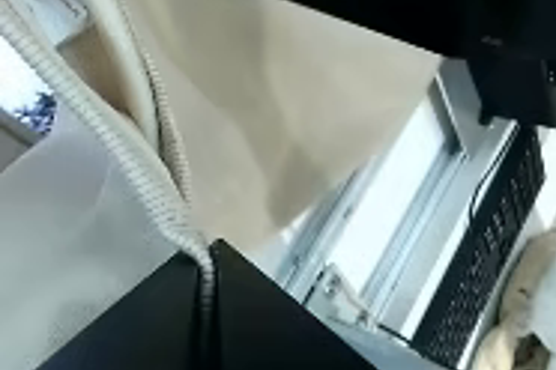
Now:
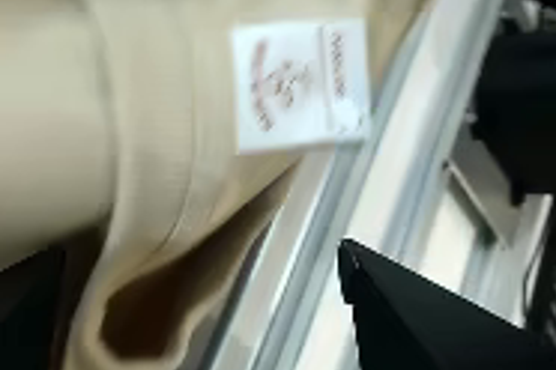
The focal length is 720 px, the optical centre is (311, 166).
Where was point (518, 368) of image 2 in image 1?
on the gripper
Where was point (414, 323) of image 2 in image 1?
on the gripper
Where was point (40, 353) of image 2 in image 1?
on the gripper
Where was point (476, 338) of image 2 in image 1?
on the gripper
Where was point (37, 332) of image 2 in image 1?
on the gripper
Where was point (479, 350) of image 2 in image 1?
on the gripper
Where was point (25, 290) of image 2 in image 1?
on the gripper
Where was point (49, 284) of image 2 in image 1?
on the gripper
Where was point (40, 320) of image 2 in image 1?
on the gripper
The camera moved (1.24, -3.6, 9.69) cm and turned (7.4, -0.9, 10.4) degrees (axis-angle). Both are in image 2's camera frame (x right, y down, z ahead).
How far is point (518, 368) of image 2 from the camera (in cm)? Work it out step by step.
Same point in image 1: it moves with the camera, so can't triangulate
Depth by eye ≈ 10.2 cm
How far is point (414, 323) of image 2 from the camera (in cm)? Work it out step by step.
Same point in image 1: it moves with the camera, so can't triangulate
Depth by eye ≈ 12.2 cm
